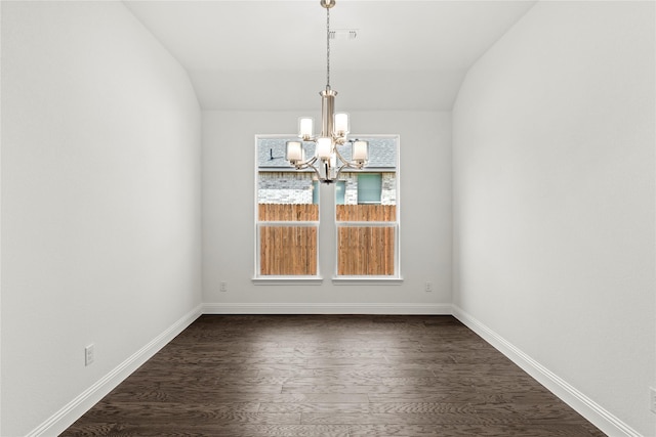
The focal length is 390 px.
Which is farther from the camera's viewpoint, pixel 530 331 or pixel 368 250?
pixel 368 250

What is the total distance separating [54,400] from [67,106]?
163 centimetres

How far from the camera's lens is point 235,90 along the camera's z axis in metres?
4.53

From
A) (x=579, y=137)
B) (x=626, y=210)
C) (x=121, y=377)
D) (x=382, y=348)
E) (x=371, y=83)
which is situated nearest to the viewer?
(x=626, y=210)

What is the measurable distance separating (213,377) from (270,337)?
3.37 feet

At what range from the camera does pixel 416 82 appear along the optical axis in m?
4.45

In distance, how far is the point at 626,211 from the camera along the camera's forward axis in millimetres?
2035

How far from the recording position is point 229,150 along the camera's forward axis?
4.84 meters

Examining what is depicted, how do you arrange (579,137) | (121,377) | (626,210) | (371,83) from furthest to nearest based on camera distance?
(371,83), (121,377), (579,137), (626,210)

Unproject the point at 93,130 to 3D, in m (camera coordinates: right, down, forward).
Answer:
(-1.50, -0.56, 2.51)

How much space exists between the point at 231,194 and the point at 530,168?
330 cm

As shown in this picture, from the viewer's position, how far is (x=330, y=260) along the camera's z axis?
490cm

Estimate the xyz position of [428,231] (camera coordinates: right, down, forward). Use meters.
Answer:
(1.25, 0.16, 4.85)

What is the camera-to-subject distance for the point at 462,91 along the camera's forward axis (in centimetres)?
443

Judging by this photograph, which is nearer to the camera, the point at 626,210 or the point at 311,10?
the point at 626,210

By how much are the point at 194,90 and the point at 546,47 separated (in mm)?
3555

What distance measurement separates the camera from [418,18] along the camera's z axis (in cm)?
317

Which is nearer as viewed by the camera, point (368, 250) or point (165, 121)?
point (165, 121)

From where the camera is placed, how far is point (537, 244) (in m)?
2.87

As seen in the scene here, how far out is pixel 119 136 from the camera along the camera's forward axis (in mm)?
2838

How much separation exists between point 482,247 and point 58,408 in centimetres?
355

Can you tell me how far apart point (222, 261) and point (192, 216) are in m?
0.72

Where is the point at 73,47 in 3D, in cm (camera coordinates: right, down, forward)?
(-149, -100, 230)
